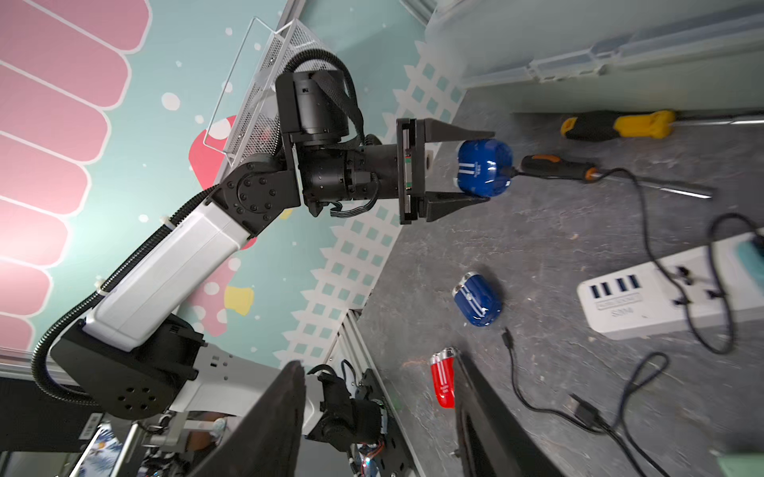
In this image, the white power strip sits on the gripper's right.
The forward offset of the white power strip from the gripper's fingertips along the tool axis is 132 millimetres.
